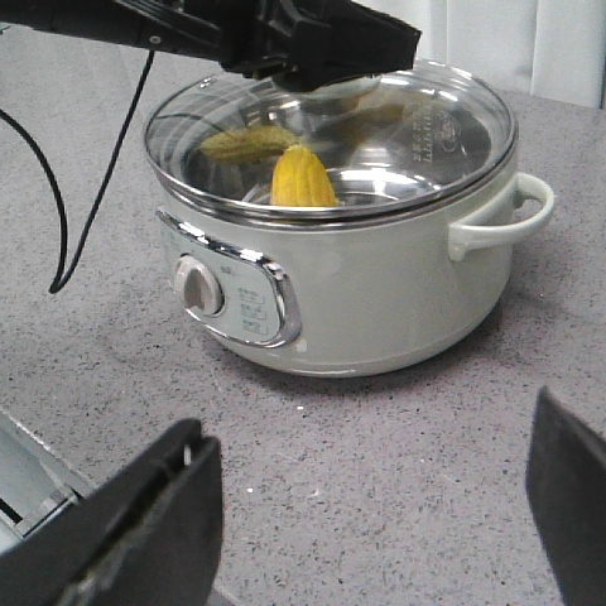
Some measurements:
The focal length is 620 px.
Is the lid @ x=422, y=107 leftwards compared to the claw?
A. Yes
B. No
B
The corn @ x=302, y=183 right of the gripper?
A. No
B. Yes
A
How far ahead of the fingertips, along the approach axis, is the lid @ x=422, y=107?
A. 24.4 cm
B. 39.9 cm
B
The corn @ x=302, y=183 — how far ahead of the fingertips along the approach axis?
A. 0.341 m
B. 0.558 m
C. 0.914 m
A
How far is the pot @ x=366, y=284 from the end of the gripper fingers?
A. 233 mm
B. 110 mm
A
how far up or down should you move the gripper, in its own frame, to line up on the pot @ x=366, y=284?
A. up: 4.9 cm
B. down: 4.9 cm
B
